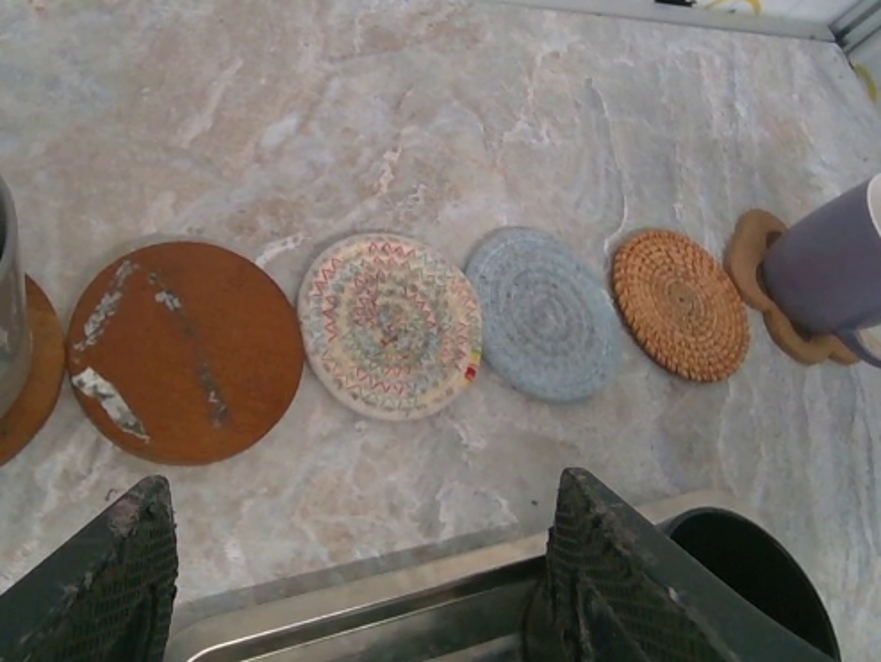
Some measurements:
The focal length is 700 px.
Operator: If this image were displayed normally, would the wooden coaster at <184, 336> show up on the right or left half?
Robot: left
Operator: Would lifting the rattan coaster at <680, 302> straight up in the picture leave it on the left side of the image?
Robot: no
Operator: Say someone nudges the rattan coaster at <680, 302> straight away from the middle of the picture. Would it slide left or right?
Robot: right
